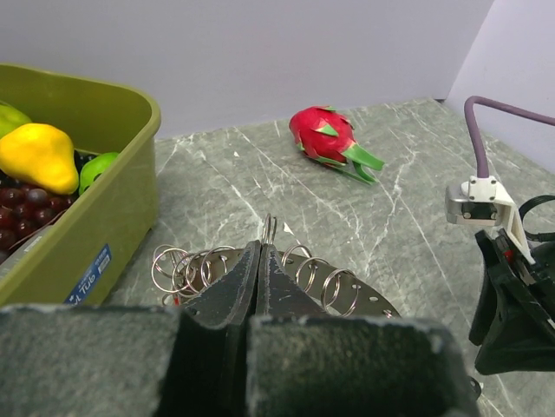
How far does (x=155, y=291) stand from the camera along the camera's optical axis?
0.40 meters

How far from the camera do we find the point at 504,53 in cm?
76.7

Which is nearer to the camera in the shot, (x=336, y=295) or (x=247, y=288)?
(x=247, y=288)

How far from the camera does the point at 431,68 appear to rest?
0.83m

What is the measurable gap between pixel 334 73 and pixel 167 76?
34.6 centimetres

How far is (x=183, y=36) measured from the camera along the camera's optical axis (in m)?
0.53

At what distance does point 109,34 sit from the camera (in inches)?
18.95

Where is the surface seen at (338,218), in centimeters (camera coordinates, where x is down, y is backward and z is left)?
(1.2, -52.9, -9.7)

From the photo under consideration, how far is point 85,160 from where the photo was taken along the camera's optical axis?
0.45m

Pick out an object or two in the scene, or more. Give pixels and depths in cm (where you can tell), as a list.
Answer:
- large thin grey-brown metal keyring (364, 300)
- red dragon fruit (325, 135): 56.6 cm

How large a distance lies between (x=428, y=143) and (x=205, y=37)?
497mm

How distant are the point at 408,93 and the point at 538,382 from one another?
2.254 feet

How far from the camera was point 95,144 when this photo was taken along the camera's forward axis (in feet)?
1.52

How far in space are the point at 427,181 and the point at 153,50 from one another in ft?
1.71

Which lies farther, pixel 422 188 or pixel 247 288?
pixel 422 188

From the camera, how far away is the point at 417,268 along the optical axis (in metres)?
0.47

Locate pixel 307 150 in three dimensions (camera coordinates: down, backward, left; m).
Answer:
(-0.106, -0.602, -0.055)

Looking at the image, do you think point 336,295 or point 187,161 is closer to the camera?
point 336,295
